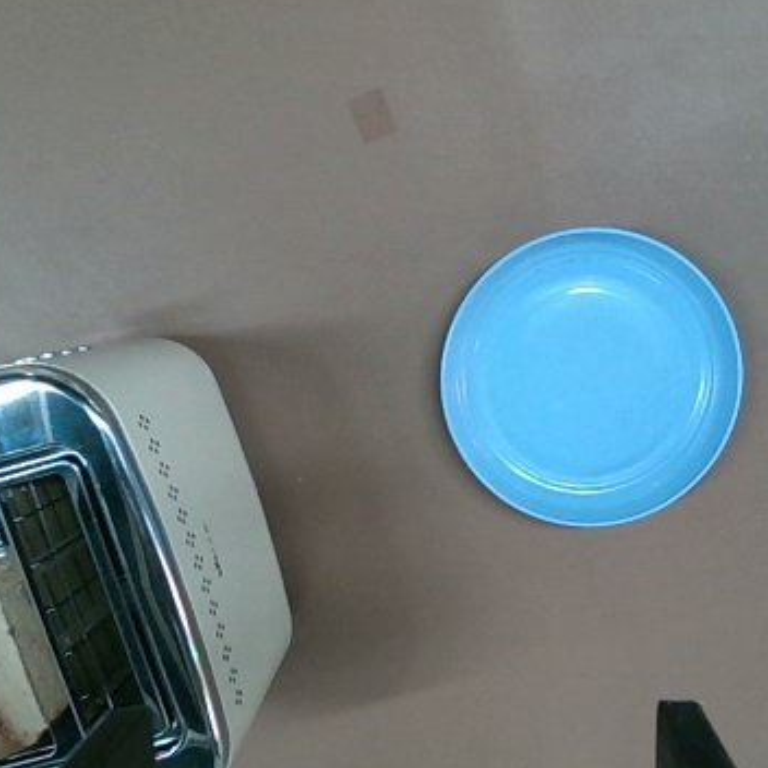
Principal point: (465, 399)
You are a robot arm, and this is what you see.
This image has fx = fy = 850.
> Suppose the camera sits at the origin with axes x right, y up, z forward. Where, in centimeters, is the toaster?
-18.0, -3.2, 40.6
